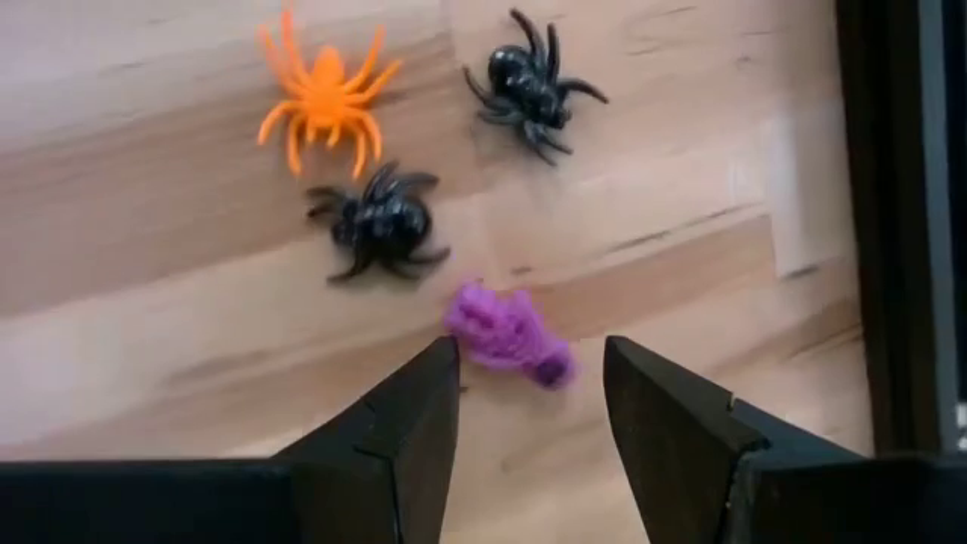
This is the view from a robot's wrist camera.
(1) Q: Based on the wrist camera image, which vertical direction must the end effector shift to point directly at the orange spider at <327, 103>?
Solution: up
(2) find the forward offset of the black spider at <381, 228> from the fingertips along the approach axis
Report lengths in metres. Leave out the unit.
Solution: 0.012
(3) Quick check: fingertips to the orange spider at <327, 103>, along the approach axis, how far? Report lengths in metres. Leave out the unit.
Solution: 0.013
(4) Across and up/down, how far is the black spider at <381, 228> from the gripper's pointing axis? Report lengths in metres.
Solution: left by 0.036, up by 0.026
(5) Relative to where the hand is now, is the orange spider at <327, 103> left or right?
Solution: left
